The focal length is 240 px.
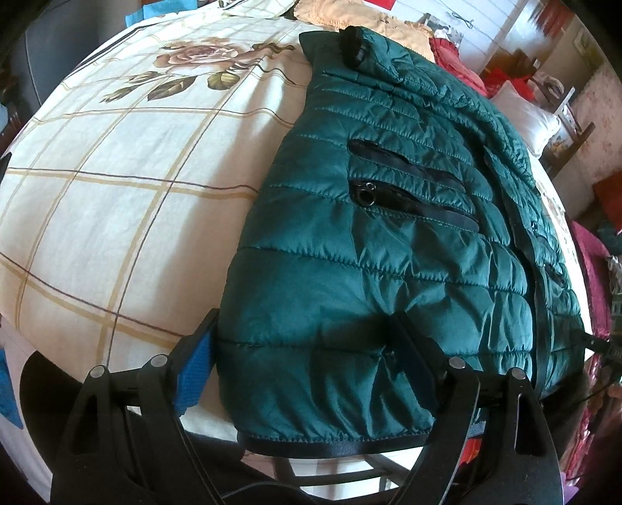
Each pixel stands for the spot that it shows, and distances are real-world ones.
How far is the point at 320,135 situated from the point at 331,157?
0.024m

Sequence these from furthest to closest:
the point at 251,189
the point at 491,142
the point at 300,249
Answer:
the point at 491,142
the point at 251,189
the point at 300,249

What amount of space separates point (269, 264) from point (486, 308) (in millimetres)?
132

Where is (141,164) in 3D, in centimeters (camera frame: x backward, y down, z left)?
(-14.6, -7.1, 13.1)

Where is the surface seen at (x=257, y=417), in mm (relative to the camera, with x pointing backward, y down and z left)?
(-79, 66, 20)

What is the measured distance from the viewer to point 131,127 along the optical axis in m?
0.160

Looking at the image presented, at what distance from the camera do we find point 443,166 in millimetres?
179

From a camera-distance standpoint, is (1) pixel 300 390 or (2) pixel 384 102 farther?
(2) pixel 384 102

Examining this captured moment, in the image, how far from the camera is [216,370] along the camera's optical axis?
104 millimetres

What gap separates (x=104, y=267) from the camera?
10.9 centimetres

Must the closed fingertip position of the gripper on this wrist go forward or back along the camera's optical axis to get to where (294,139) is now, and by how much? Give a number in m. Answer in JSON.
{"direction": "forward", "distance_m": 0.020}

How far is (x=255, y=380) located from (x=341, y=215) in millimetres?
93

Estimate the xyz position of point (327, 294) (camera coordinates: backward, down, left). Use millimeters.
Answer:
(-106, 18, -9)

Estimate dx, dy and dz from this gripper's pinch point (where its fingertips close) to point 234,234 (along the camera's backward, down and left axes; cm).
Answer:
(-0.9, -4.7, 4.4)

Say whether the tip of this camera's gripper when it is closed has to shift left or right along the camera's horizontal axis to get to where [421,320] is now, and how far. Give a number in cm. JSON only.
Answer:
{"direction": "right", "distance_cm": 5.8}

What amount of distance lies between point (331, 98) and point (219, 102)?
0.111 meters

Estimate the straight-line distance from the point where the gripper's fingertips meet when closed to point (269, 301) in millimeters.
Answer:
38

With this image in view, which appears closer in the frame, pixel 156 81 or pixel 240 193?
pixel 240 193

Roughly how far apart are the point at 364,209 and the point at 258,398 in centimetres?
11.2

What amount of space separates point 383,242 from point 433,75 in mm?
281

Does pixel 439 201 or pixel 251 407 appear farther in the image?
pixel 439 201

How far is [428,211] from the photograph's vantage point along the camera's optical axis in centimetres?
14.5

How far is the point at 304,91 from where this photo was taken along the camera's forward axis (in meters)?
0.235

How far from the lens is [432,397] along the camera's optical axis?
0.061 metres

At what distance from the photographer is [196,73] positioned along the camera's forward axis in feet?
0.717

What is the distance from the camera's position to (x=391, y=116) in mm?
195

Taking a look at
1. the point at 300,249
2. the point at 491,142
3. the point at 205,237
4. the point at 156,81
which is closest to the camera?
the point at 300,249
